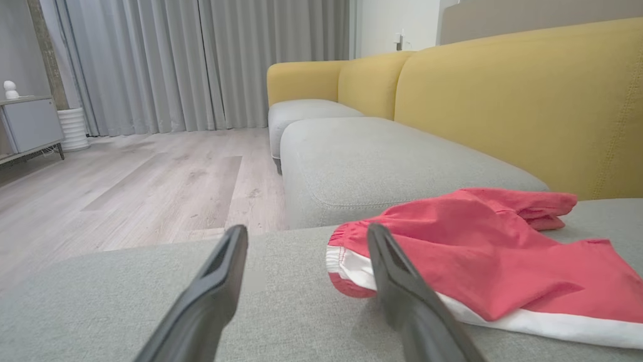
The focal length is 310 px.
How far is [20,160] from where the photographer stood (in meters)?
2.262

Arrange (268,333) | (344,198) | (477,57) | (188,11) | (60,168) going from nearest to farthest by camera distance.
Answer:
(268,333)
(344,198)
(477,57)
(60,168)
(188,11)

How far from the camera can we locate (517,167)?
2.574 ft

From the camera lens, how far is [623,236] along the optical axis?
1.212 ft

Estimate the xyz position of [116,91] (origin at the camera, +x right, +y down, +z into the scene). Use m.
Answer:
(-2.184, -0.961, 3.197)

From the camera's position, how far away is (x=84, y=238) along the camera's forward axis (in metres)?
1.123

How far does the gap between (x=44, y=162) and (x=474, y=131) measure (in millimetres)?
2957

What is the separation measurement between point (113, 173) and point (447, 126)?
2.006m

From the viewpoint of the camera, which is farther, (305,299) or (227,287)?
(305,299)

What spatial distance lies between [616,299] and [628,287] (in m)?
0.022

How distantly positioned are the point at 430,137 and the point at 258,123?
2791mm

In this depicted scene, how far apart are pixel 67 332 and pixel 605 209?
27.54 inches

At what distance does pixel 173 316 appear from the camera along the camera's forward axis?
0.207 ft

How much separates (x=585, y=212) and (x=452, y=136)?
715mm

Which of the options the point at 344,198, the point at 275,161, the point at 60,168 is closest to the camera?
the point at 344,198

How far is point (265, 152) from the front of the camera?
238.1 cm

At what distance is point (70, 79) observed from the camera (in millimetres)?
3032

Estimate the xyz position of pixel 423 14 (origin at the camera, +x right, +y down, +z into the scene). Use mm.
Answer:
(600, -980, 1915)

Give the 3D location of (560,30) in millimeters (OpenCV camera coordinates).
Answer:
(586, -369, 790)

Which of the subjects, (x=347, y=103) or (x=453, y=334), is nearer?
(x=453, y=334)

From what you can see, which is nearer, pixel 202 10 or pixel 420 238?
pixel 420 238

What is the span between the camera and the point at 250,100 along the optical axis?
349.1cm

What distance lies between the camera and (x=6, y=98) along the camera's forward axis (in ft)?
6.818
